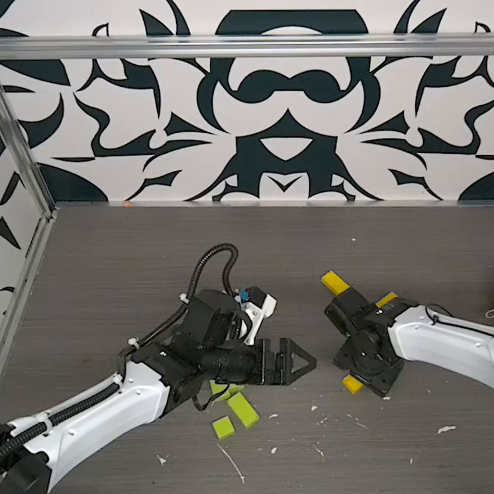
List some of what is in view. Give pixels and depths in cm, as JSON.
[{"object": "green block", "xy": [238, 404], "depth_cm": 90.2}, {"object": "small green cube", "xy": [222, 426], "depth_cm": 88.0}]
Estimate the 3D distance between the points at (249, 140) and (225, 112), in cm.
9.2
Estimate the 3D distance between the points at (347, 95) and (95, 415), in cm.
81.4
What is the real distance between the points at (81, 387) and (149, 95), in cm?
69.2
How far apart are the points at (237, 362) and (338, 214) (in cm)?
60.9
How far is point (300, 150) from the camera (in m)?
1.16
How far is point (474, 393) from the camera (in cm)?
93.0
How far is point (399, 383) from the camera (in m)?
0.94
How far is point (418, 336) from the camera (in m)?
0.63
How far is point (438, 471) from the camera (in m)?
0.84
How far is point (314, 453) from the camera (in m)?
0.86
